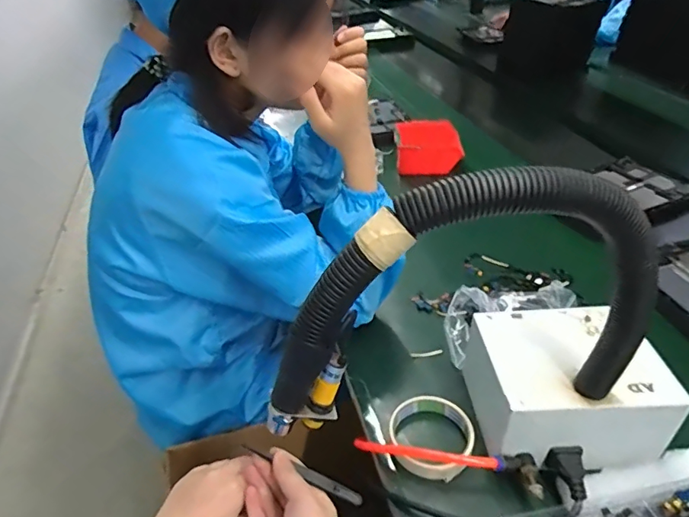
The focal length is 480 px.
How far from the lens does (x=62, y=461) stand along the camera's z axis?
1.181 metres

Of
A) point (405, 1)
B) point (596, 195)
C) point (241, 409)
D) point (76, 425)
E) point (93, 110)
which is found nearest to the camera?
point (596, 195)

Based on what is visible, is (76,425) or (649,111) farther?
(649,111)

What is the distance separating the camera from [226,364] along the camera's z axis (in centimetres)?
70.0

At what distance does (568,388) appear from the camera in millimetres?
450

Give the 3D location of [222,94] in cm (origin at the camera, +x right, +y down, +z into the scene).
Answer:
(-14.0, -18.6, 53.2)

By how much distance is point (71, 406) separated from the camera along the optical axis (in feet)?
4.275

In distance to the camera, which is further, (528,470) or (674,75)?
(674,75)

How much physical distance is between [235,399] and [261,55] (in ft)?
1.583

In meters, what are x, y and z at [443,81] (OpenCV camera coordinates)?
(0.370, -0.671, 1.854)

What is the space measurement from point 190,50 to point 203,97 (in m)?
0.051

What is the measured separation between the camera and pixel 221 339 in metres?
0.652

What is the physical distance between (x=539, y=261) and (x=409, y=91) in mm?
1229

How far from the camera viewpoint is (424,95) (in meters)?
1.815

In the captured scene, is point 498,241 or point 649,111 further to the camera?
point 649,111

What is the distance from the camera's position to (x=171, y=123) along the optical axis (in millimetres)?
522

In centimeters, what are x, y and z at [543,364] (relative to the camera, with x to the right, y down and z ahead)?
(18.8, 10.1, 47.5)

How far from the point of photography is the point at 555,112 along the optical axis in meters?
1.565

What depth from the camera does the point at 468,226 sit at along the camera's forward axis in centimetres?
75.8

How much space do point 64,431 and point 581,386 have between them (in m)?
1.316

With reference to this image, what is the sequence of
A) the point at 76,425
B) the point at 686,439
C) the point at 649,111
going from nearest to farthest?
the point at 686,439
the point at 76,425
the point at 649,111

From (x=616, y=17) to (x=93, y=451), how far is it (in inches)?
77.02

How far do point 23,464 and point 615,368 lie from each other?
4.604 feet
